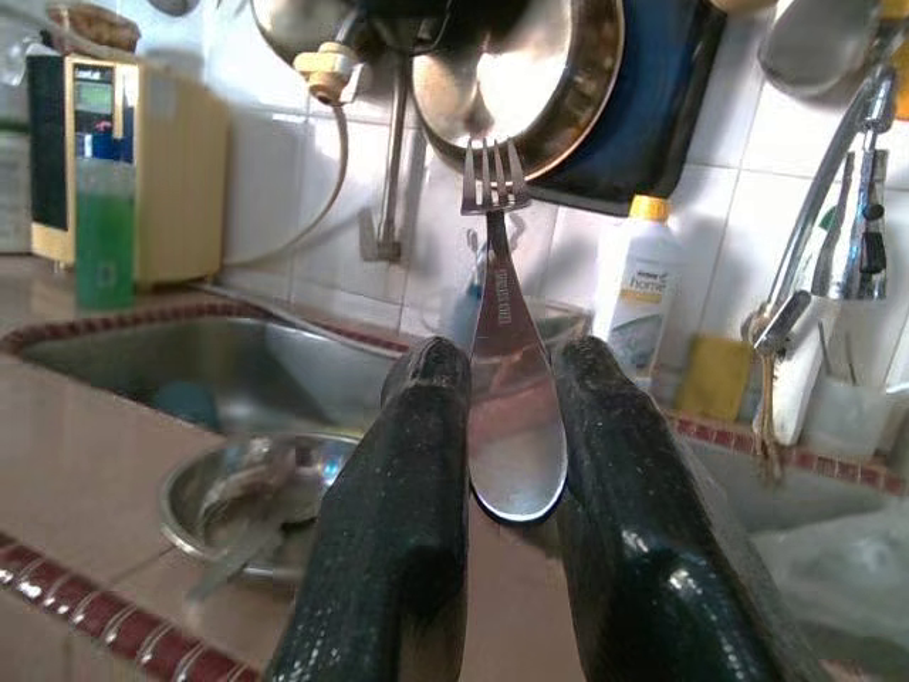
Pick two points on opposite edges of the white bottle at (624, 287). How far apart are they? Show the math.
Physical size ≈ 7.5 cm
Edge pixels: (598, 283), (672, 296)
Size in the image = √((672 - 598)² + (296 - 283)²) = 75 px
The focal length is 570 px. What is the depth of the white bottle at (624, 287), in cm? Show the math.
Depth = focal length · physical size / size in the image = 570 · 7.5 / 75 = 57.0 cm
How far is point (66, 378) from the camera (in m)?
0.456
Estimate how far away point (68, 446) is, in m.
0.357
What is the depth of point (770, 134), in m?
0.599
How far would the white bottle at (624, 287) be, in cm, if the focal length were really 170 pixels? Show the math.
Depth = focal length · physical size / size in the image = 170 · 7.5 / 75 = 17.0 cm
